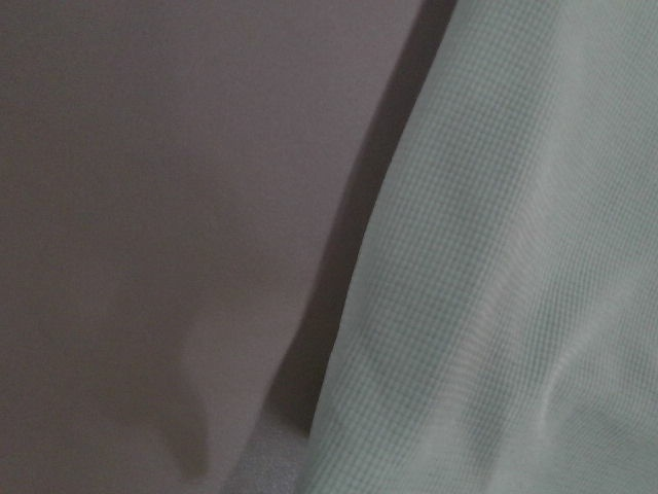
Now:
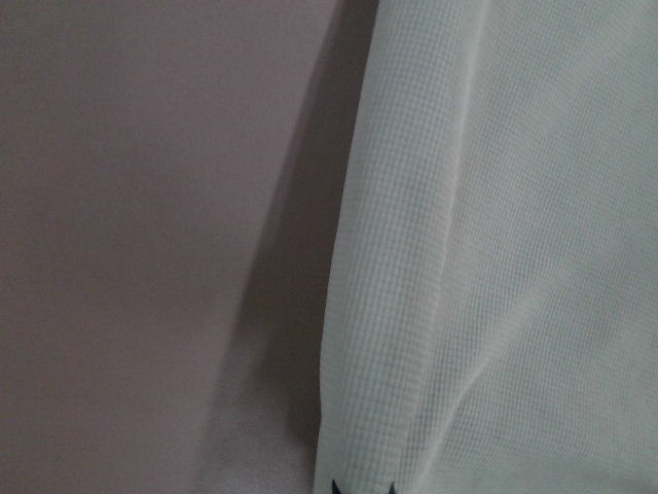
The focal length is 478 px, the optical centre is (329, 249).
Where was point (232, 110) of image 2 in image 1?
[330, 34]
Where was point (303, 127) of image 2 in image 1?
[407, 59]
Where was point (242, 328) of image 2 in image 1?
[326, 286]
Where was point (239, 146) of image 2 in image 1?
[334, 76]
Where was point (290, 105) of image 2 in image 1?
[394, 33]
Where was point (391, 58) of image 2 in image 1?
out of view
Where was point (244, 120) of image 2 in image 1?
[341, 47]
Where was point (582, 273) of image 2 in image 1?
out of view
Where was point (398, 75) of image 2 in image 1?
out of view
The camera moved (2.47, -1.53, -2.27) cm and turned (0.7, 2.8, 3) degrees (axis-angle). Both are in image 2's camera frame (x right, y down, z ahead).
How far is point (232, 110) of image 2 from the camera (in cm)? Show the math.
Same point in image 1: (330, 34)
Lens distortion: small
With the camera's turn undone = (330, 34) rotated by (-0.7, -2.8, -3) degrees = (296, 41)
Shift in y = 41 − 110 = -69 px
Pixels from centre = 41 − 249 = -208 px
Depth = (focal length × move down − pixels from centre × move ahead) ÷ shift = (478 × (-1.53) − (-208) × (-2.27)) ÷ (-69) = (-731.34 − 472.16) ÷ (-69) = -1203.5 ÷ (-69) = 17.4 cm
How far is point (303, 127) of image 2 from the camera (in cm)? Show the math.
Same point in image 1: (407, 59)
Lens distortion: small
With the camera's turn undone = (407, 59) rotated by (-0.7, -2.8, -3) degrees = (373, 64)
Shift in x = 373 − 303 = 70 px
Pixels from centre = 373 − 329 = 44 px
Depth = (focal length × move right − pixels from centre × move ahead) ÷ shift = (478 × 2.47 − 44 × (-2.27)) ÷ 70 = (1180.66 − (-99.88)) ÷ 70 = 1280.54 ÷ 70 = 18.3 cm
